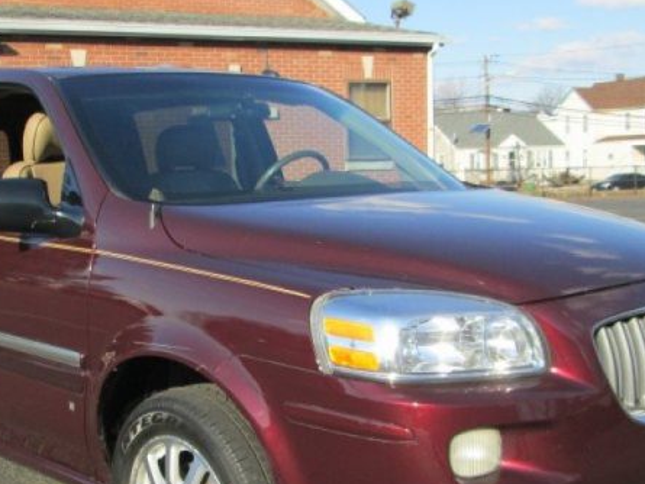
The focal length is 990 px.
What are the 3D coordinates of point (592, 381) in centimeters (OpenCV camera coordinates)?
(72, 37, 269)

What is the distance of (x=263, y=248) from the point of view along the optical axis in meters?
3.03

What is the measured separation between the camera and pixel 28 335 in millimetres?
3653

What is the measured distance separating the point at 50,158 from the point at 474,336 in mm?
2247

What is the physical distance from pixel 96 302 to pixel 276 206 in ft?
2.29

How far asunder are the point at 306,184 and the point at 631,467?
1.67 metres

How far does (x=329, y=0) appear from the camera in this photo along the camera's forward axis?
20.7 meters

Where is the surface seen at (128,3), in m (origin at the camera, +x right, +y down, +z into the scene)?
(-3.81, -4.67, 19.54)

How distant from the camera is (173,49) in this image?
16074 millimetres

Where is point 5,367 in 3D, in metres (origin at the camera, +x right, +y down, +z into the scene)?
(-1.25, 0.49, 3.82)

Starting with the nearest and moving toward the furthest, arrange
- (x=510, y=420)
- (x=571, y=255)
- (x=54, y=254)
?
1. (x=510, y=420)
2. (x=571, y=255)
3. (x=54, y=254)

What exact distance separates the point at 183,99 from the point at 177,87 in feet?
0.34

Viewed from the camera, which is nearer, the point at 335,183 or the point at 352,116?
the point at 335,183

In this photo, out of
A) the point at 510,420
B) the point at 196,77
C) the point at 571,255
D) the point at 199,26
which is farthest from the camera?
the point at 199,26

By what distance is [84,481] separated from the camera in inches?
139

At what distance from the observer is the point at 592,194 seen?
4885 centimetres

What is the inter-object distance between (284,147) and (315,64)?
1355 centimetres

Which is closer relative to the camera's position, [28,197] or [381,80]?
[28,197]

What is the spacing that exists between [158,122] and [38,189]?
59 cm

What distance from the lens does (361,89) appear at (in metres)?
18.1

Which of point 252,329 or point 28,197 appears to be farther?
point 28,197

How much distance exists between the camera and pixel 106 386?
3.32m

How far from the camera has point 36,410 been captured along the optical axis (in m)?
3.69
